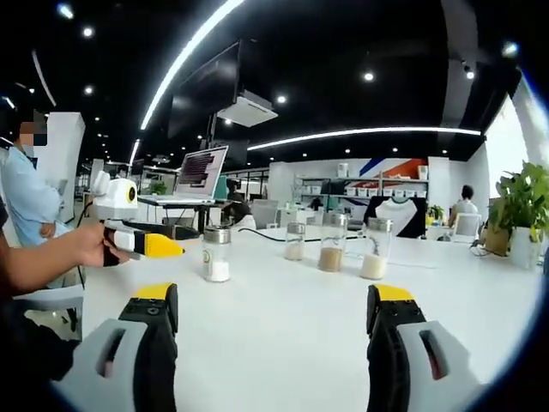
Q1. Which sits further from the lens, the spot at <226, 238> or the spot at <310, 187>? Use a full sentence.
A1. Of the two, the spot at <310, 187> and the spot at <226, 238>, the farther is the spot at <310, 187>.

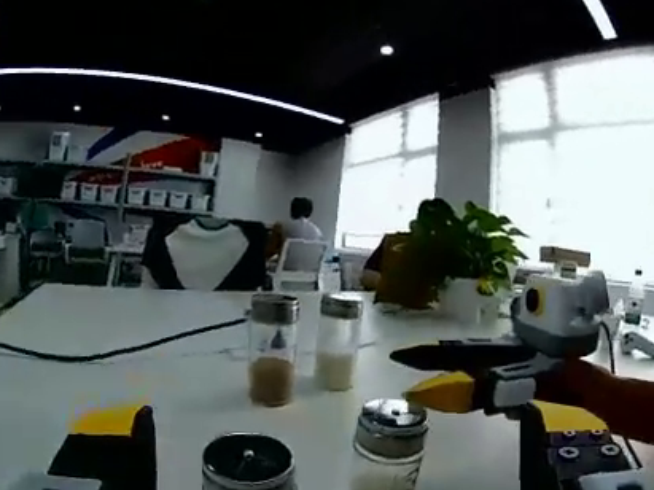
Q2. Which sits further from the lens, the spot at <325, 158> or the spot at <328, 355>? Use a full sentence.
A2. Of the two, the spot at <328, 355> and the spot at <325, 158>, the farther is the spot at <325, 158>.

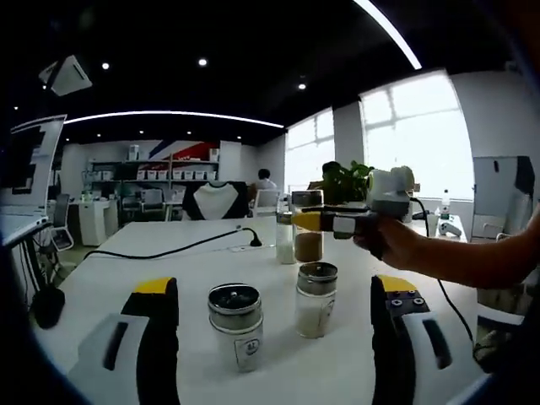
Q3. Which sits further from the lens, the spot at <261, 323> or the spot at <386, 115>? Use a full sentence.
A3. Of the two, the spot at <386, 115> and the spot at <261, 323>, the farther is the spot at <386, 115>.

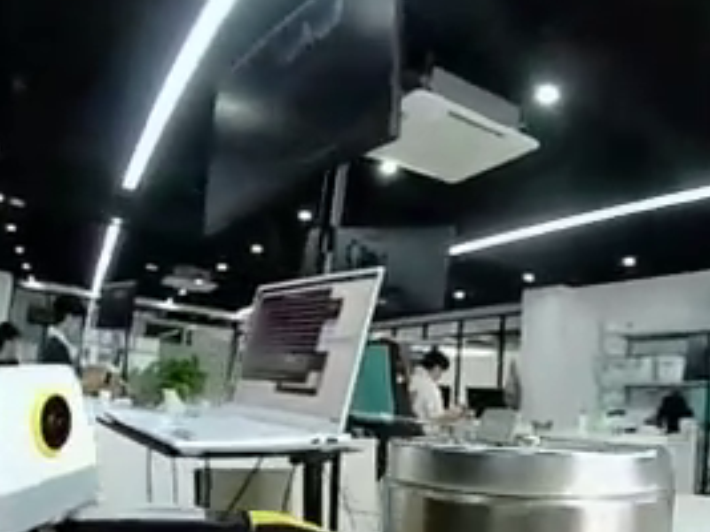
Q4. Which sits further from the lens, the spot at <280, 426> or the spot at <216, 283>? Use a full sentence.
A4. Of the two, the spot at <216, 283> and the spot at <280, 426>, the farther is the spot at <216, 283>.

